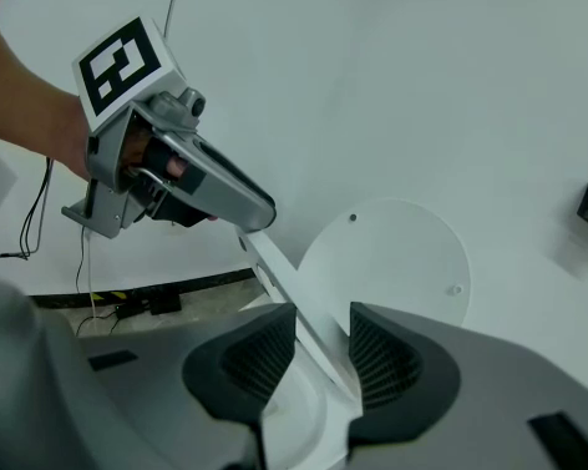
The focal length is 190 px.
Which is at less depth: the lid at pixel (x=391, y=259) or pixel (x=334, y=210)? lid at pixel (x=391, y=259)
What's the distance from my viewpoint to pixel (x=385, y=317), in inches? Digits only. 3.4
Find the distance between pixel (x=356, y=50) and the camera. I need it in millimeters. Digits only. 585
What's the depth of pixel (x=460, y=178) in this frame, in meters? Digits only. 0.407
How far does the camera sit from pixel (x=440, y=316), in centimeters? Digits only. 26.7
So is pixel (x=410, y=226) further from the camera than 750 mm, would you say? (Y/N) N
